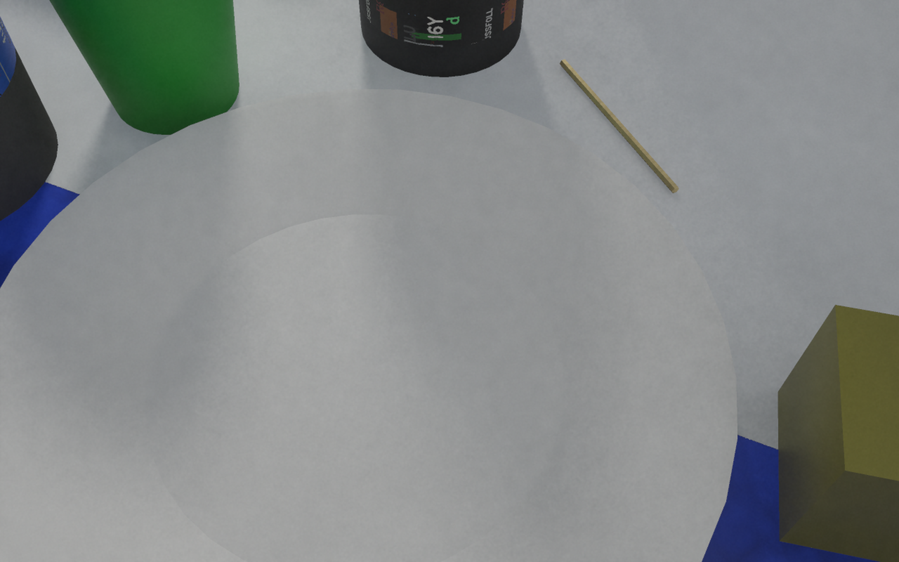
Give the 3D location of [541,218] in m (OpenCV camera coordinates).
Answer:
(0.031, -0.021, 0.291)

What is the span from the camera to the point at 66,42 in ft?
1.18

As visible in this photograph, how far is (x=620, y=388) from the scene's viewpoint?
25.5cm

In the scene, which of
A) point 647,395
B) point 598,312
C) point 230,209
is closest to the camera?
point 647,395

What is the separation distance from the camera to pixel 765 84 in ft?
1.14

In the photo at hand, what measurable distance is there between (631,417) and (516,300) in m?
0.06

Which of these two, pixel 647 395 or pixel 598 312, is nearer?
pixel 647 395

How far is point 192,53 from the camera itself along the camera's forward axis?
0.30 meters

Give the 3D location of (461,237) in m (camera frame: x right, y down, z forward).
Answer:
(0.004, -0.015, 0.295)

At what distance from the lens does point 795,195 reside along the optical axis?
1.026ft

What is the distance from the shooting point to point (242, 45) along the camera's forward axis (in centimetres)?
35.8

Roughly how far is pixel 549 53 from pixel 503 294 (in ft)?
0.42

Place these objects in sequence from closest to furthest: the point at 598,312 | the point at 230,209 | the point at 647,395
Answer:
the point at 647,395 → the point at 598,312 → the point at 230,209

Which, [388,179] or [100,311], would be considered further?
[388,179]

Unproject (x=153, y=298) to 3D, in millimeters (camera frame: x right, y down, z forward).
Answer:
(-94, 5, 275)

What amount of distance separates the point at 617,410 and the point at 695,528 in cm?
4.2

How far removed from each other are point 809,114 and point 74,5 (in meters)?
0.27

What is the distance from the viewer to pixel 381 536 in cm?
23.4

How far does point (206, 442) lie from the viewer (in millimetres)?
249

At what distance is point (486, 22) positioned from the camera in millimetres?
332

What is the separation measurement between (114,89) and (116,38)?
30mm

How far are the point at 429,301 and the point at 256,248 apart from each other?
6.2cm

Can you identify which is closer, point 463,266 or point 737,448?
point 737,448
